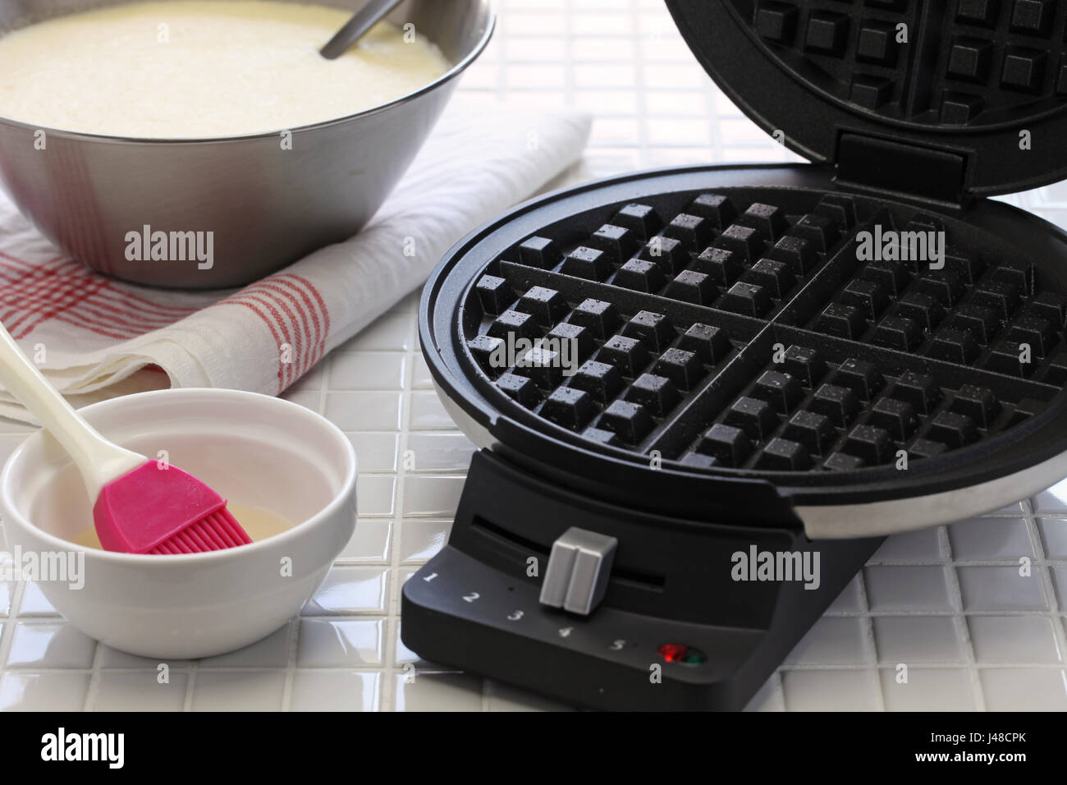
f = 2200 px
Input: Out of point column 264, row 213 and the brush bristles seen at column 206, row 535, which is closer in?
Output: The brush bristles seen at column 206, row 535.
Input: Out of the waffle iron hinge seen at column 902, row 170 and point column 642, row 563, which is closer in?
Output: Point column 642, row 563.
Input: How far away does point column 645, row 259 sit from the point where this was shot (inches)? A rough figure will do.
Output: 32 in.
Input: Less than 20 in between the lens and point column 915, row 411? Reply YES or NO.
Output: NO.
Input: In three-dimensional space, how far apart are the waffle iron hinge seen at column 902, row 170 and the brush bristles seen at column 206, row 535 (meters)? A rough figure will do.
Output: 0.30 m.
